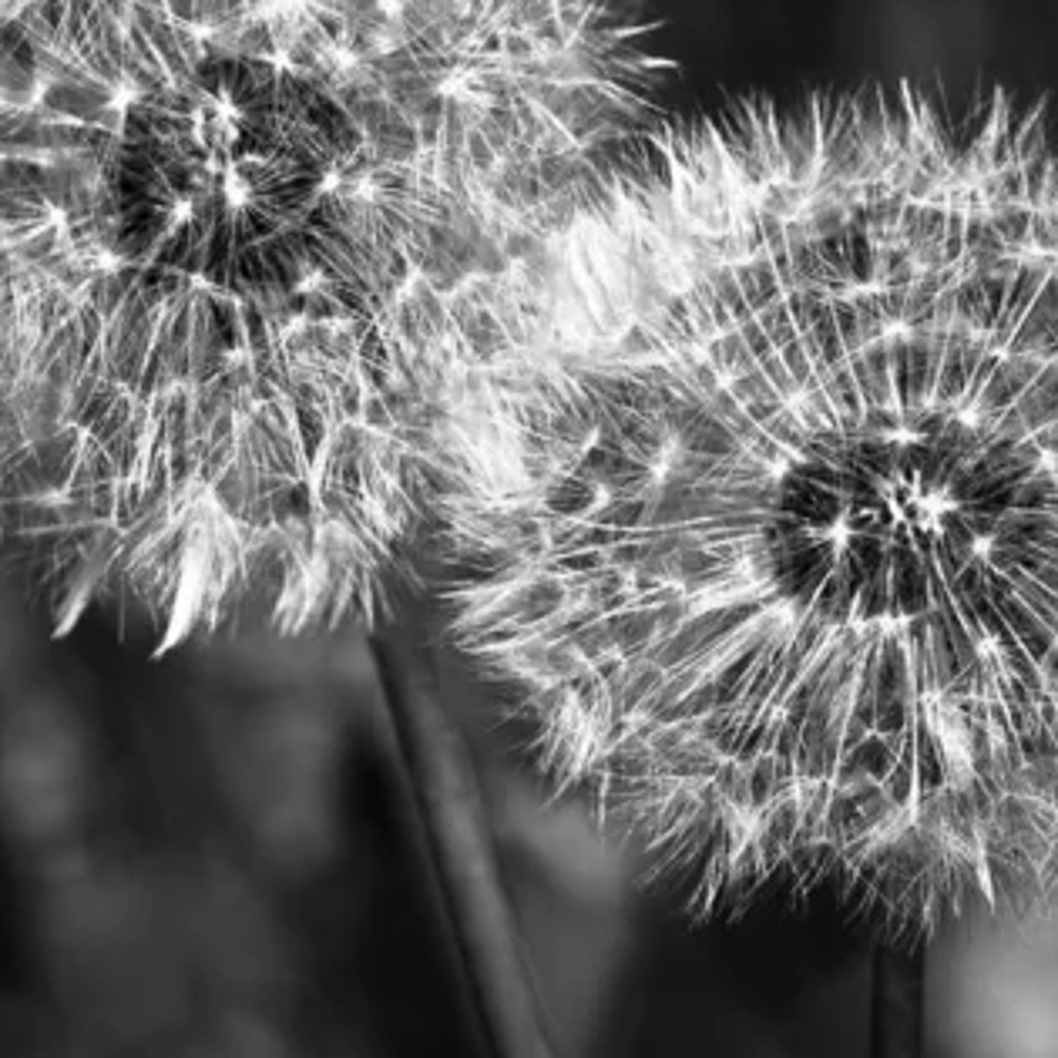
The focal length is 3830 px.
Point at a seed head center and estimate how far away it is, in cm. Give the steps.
Location: (908, 525)
Opposite edges: (770, 525), (1049, 522)
Size in pixels = sqrt((1049 - 770)^2 + (525 - 522)^2) = 279 px
Physical size: about 1.4 cm
Distance from the camera = focal length * physical size / size in pixels = 3830 * 1.4 / 279 = 19.2 cm
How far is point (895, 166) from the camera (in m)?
0.20
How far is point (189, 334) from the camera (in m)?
0.20
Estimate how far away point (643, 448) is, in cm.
19.8
